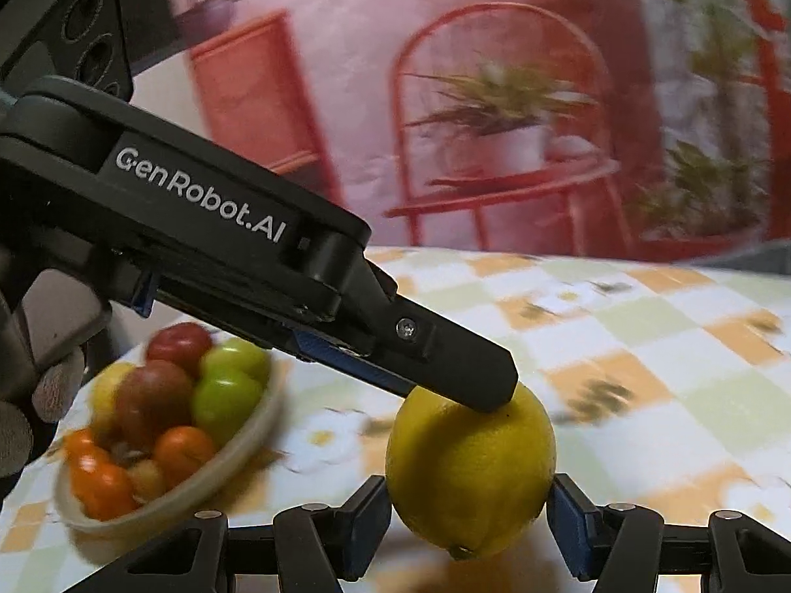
open gripper how much for the lemon?

about 1.9 in

Can you estimate how far the fruit bowl at pixel (x=185, y=488) is from the lemon at pixel (x=470, y=469)?

about 7.0 in

